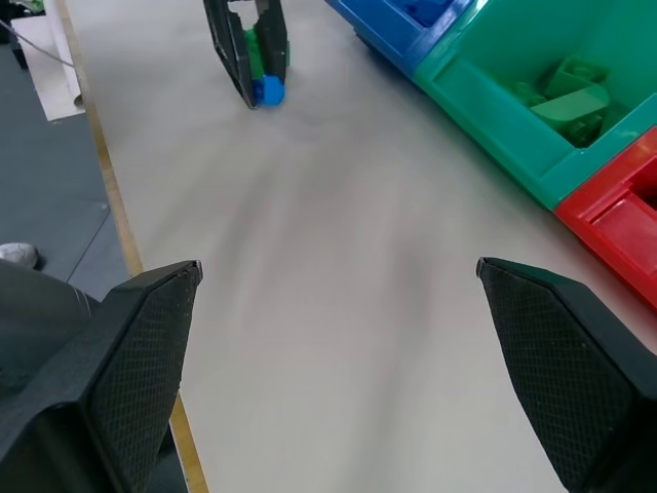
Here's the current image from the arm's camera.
Q1. Could you estimate how far the green block at <254, 52> is from the camera (meters)? No need to be exact. Answer in JSON.
A1. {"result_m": 0.25}

Q2. Could you estimate how far the point at <394, 347> is from the camera (meters)? No need to be exact. Answer in JSON.
A2. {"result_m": 0.18}

Q3. Could you estimate how far the point at <421, 358> is from the camera (meters)? No need to be exact. Answer in JSON.
A3. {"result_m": 0.17}

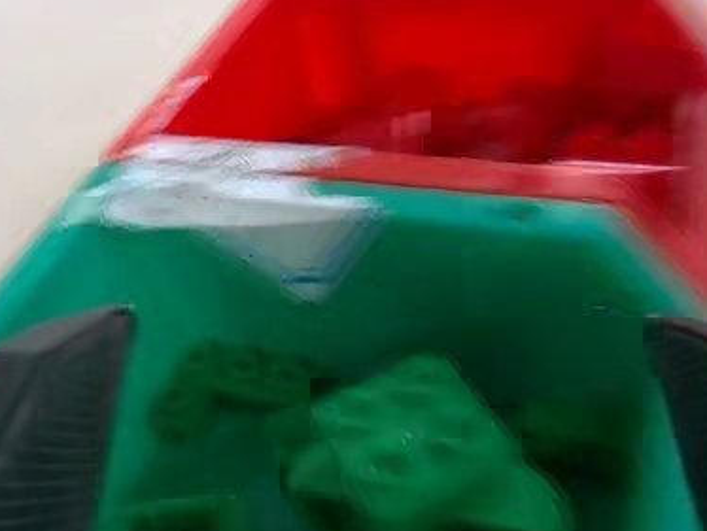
Q4. Could you estimate how far the point at <97, 174> is from the camera (meters)? No need to be exact. Answer in JSON.
A4. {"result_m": 0.21}

Q5. Could you estimate how far the point at <397, 492> is from the camera (meters)? No need to be exact. Answer in JSON.
A5. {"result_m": 0.17}

Q6. Could you estimate how far the point at <630, 74> is from the camera (meters)? No need to be exact. Answer in JSON.
A6. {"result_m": 0.26}

